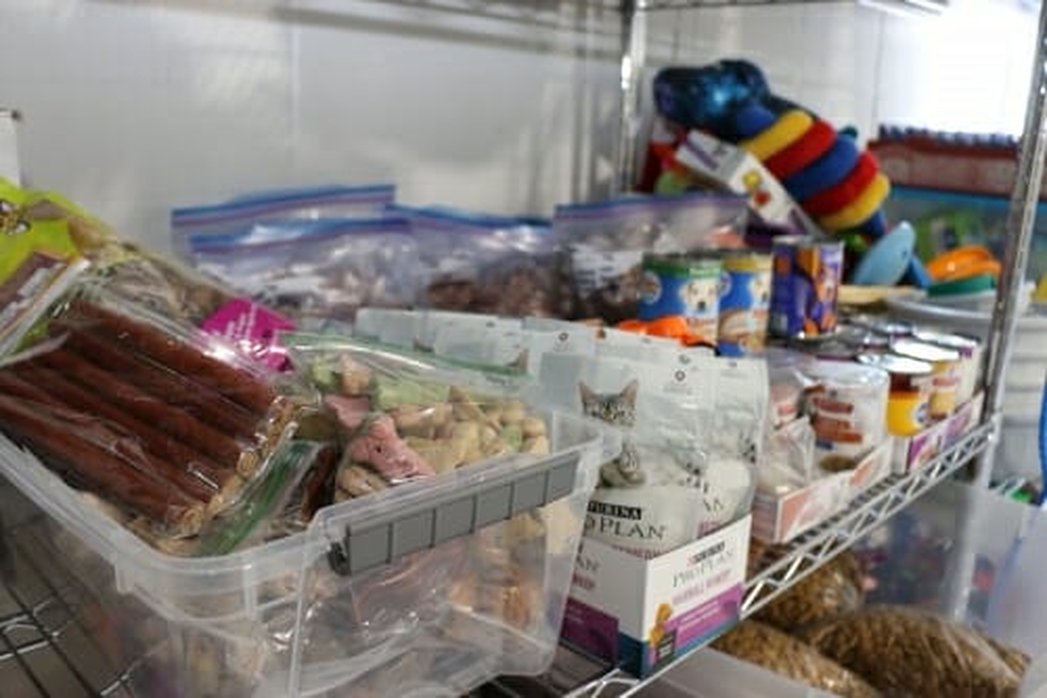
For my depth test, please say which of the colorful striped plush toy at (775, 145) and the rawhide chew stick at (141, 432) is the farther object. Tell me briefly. The colorful striped plush toy is the more distant one.
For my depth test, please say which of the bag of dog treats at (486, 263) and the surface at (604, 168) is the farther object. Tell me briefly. The surface at (604, 168) is the more distant one.
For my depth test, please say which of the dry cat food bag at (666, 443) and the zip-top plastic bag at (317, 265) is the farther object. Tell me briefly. The zip-top plastic bag is the more distant one.
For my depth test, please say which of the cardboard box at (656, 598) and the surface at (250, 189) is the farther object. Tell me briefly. The surface at (250, 189) is the more distant one.
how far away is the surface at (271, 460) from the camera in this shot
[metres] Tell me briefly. The depth is 1.07 metres.
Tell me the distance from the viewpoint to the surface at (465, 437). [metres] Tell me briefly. Maybe 1.10 metres.
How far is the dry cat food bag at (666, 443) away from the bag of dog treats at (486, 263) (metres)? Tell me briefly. About 0.51 metres apart.
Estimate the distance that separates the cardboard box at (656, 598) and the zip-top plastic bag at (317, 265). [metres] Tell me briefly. Looks like 0.58 metres.
